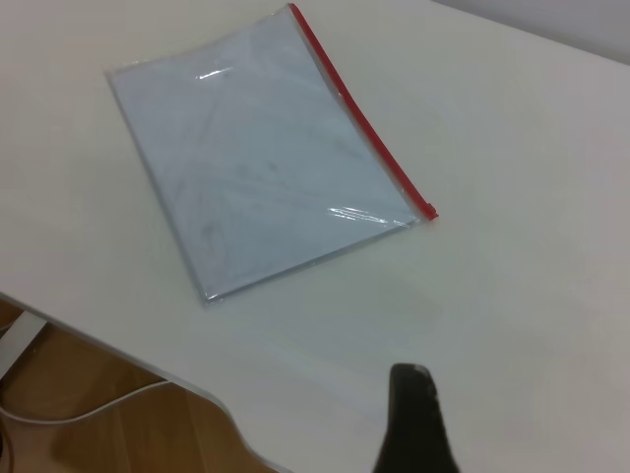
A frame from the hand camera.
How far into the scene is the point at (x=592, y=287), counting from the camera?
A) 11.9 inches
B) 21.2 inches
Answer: B
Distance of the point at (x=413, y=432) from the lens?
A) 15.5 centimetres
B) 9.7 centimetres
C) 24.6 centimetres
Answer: B
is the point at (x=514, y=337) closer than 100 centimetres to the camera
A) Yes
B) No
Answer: A
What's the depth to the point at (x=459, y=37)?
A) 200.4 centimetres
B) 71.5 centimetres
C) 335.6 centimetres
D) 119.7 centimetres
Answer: B
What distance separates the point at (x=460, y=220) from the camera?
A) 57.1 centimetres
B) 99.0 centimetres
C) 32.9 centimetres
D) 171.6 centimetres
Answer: A
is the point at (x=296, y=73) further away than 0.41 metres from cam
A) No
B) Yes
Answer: B
